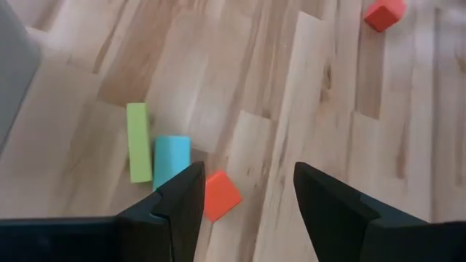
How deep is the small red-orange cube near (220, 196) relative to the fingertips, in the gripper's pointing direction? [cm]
6.4 centimeters

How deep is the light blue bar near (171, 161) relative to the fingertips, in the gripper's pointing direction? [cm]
8.0 centimeters

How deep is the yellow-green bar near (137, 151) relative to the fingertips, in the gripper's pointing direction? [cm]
6.6 centimeters

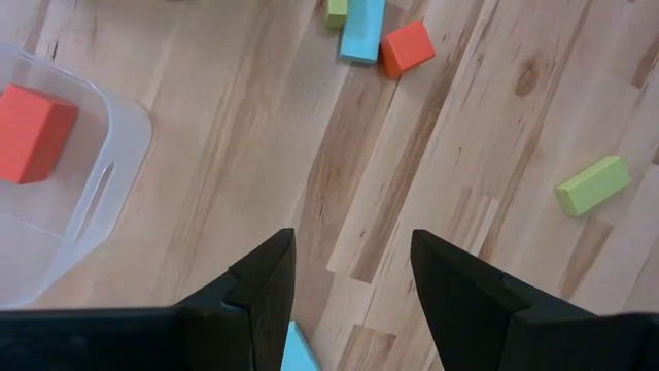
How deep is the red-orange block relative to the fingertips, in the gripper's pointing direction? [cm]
12.3 centimeters

